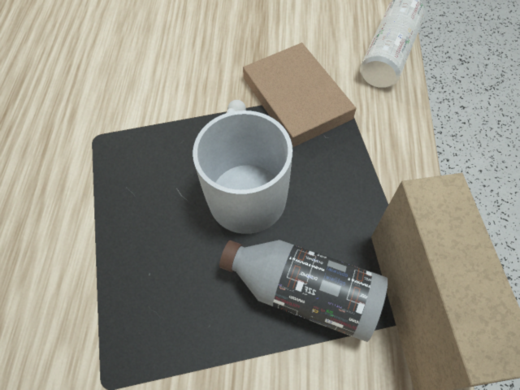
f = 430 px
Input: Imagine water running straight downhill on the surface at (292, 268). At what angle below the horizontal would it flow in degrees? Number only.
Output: 1
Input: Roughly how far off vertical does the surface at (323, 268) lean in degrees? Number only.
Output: 71
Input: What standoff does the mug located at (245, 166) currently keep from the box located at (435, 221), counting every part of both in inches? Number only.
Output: 4.0
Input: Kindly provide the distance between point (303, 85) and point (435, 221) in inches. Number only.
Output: 11.0
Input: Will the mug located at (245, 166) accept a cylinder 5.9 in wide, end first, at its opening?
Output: No.
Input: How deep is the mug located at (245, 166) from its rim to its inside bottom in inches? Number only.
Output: 3.8
